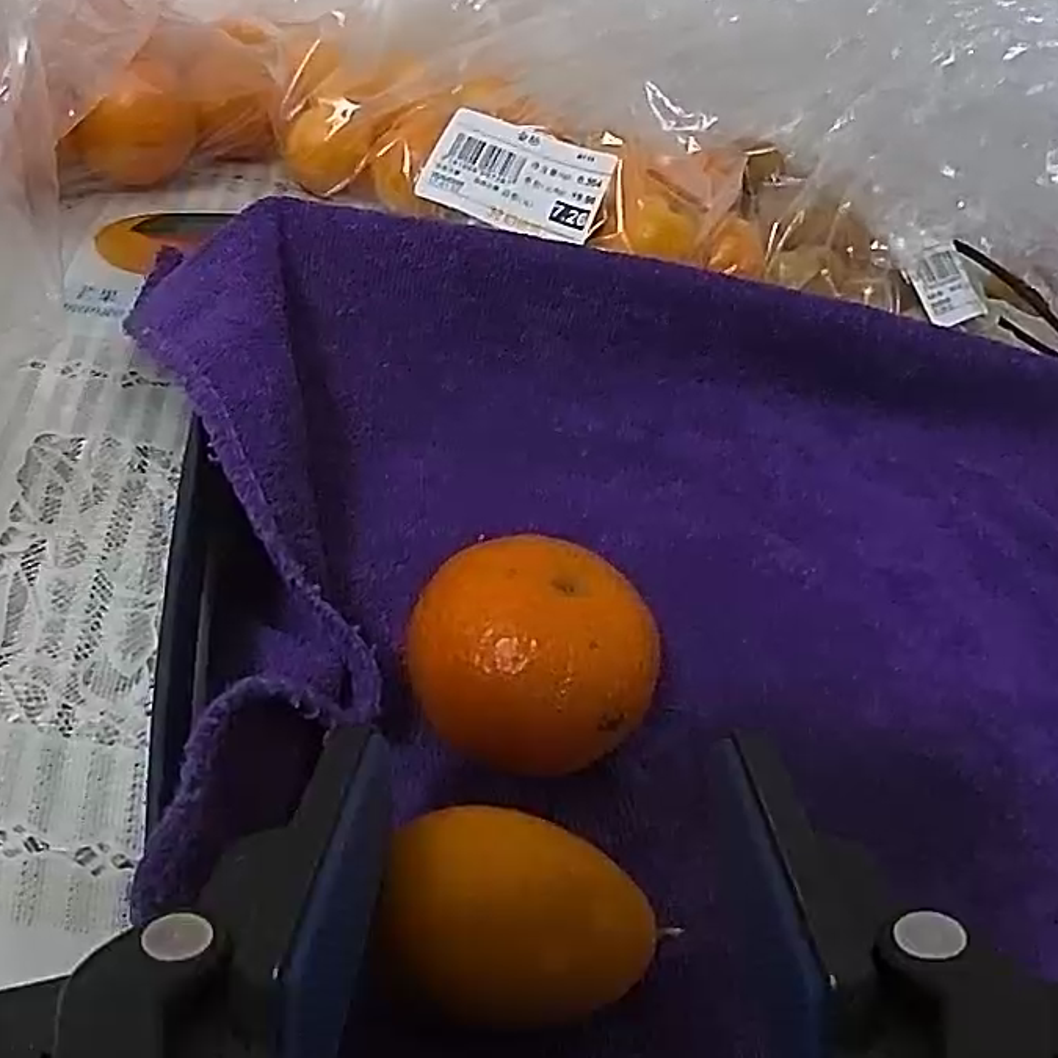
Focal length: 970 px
Query: Looking at the purple towel located at (920,555), would the small orange located at (529,648) have to come closer to the camera or go farther from it to end up there?
Result: farther
Query: If the robot picked up the small orange located at (529,648), would it need to carry it left or right to reach the purple towel located at (920,555)?
Result: right
Query: Suppose the fingers open to 0.02 m. Is the small orange located at (529,648) too wide to slip between them?
Result: yes
